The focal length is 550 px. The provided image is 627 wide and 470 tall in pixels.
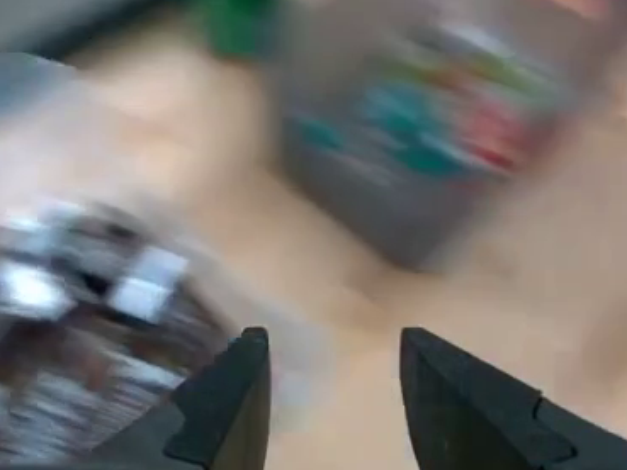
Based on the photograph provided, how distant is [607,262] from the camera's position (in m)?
0.302

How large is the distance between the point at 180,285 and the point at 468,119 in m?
0.179

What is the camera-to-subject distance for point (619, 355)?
0.272 meters

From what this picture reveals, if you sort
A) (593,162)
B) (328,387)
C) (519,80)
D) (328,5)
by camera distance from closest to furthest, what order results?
(328,387) < (328,5) < (519,80) < (593,162)

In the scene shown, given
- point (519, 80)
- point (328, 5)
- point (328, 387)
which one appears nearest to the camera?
point (328, 387)

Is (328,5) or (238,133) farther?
(238,133)

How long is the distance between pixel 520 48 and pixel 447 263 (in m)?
0.141

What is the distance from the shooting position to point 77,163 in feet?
1.018

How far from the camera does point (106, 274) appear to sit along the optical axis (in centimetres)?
24.2

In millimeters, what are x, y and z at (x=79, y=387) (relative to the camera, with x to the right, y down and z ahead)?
(-91, 59, 206)

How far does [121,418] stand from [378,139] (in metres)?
0.193

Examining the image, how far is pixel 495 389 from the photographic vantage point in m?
0.078

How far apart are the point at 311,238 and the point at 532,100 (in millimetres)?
144

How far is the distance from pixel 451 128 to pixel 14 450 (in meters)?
0.259

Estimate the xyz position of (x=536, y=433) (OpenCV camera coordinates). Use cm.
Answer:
(2.6, 2.3, 6.5)

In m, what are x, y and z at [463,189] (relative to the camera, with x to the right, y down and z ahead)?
(0.075, -0.023, 0.281)

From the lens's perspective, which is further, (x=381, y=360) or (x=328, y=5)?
(x=328, y=5)

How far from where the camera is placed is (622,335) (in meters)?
0.278

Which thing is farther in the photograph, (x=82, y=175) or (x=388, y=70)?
(x=388, y=70)

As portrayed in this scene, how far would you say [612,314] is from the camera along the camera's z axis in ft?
0.933

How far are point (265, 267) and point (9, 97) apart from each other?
19.4 cm

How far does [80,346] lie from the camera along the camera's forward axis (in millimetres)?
215

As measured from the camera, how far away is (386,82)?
329mm
